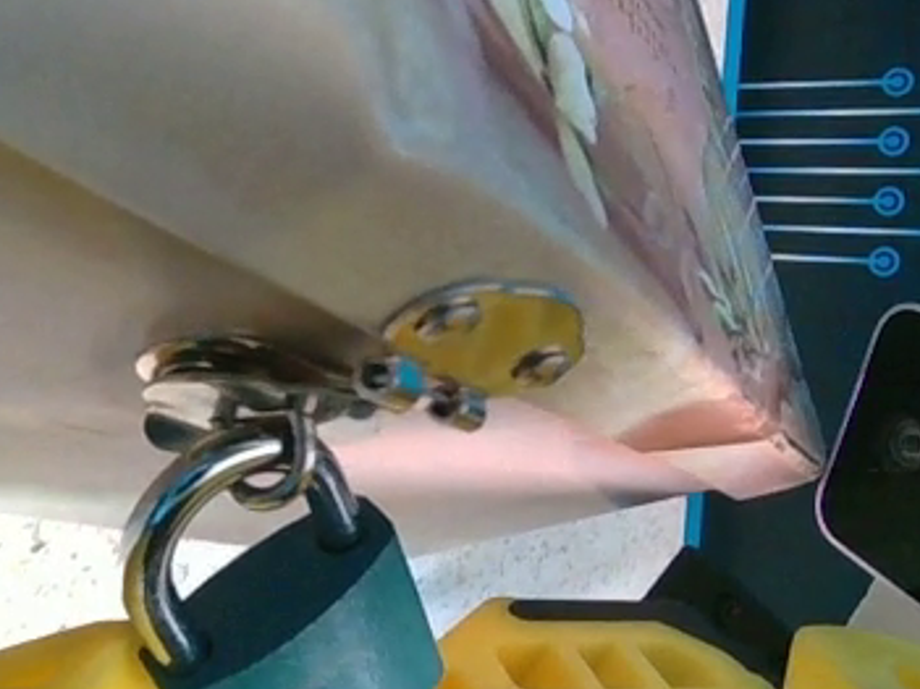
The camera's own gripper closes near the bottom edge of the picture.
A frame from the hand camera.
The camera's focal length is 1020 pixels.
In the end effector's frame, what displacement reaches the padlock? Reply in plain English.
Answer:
Go 0.6 inches left, 0.1 inches up and 0.0 inches back.
